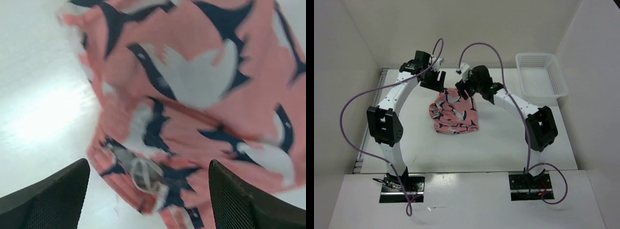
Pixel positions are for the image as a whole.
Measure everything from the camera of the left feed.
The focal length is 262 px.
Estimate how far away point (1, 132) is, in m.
0.297
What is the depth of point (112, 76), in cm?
24.9
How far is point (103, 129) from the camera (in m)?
0.261
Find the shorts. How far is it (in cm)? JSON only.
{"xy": [211, 85], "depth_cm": 24.9}
